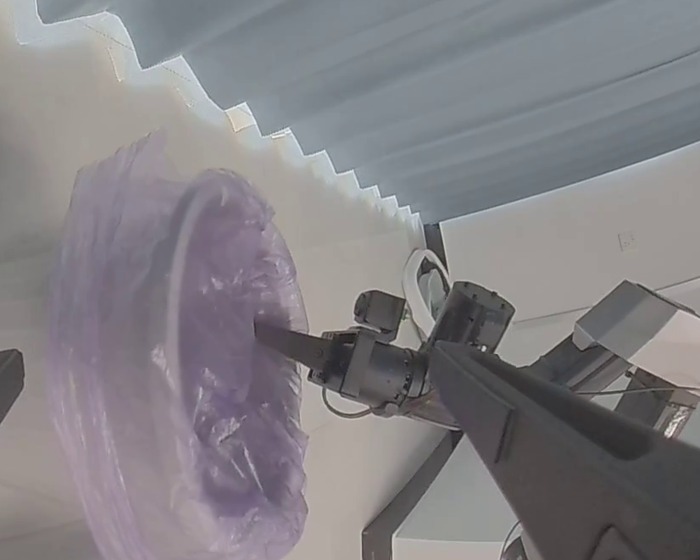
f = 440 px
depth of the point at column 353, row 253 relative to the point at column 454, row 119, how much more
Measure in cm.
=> 36.1
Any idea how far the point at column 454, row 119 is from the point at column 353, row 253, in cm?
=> 55.6
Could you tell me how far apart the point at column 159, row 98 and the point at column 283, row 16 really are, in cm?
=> 29.2
